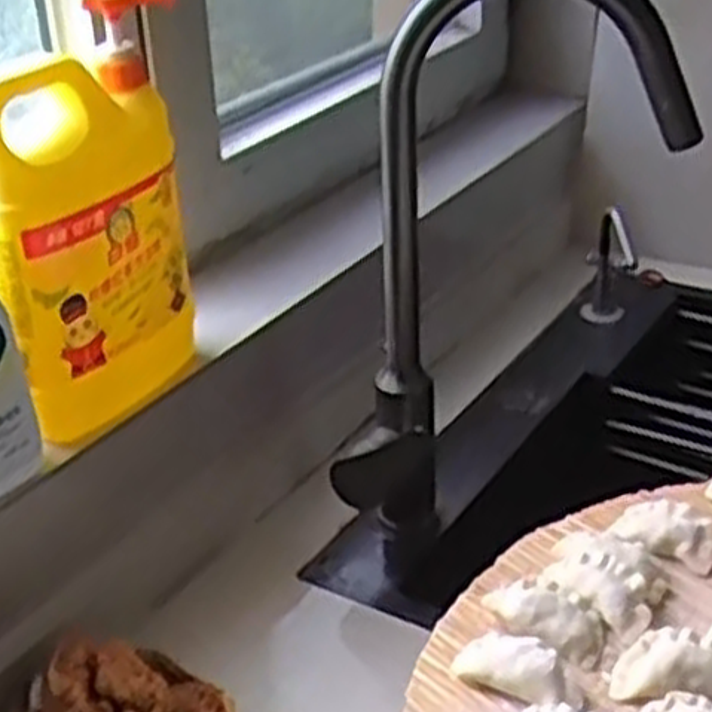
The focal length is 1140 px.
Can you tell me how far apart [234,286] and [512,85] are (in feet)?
1.529

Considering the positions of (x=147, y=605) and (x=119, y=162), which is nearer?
(x=119, y=162)

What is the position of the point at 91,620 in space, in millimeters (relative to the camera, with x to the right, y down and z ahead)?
(-191, 191, 823)

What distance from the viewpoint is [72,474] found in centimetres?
82.9

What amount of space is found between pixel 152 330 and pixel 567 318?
1.804ft

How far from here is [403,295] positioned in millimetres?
797

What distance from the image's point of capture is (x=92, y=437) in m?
0.764

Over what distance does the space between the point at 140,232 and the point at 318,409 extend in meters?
0.248

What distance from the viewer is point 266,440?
90.0 centimetres

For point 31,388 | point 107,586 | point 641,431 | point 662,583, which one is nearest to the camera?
point 662,583

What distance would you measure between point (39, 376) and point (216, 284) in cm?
33.6

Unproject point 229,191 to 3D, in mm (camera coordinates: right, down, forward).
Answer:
(-109, -143, 985)

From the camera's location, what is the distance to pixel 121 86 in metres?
0.722

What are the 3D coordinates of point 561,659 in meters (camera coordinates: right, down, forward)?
(0.104, 0.154, 0.576)

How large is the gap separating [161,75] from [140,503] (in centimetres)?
33.9

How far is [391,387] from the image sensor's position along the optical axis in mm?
834

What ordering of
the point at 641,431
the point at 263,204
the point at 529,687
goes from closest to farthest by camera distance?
1. the point at 529,687
2. the point at 263,204
3. the point at 641,431

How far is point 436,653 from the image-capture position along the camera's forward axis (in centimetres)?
59.5

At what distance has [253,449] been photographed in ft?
2.924

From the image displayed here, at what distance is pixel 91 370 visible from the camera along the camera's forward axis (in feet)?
2.412

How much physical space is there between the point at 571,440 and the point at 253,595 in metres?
0.455

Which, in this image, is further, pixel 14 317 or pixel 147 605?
pixel 147 605
